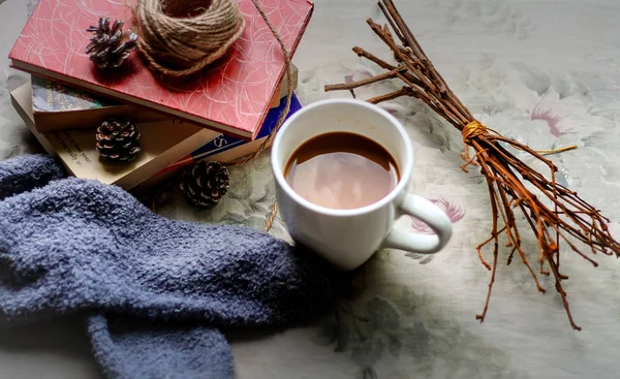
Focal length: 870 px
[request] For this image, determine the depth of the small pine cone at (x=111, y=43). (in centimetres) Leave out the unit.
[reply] 57.9
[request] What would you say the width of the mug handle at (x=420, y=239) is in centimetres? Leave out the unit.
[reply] 3.6
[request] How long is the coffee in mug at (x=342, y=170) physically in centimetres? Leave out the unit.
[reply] 7.3
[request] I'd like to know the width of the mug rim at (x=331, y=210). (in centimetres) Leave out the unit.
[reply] 8.4
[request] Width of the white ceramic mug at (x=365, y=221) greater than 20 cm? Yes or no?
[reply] No
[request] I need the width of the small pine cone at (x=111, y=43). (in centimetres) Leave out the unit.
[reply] 3.2
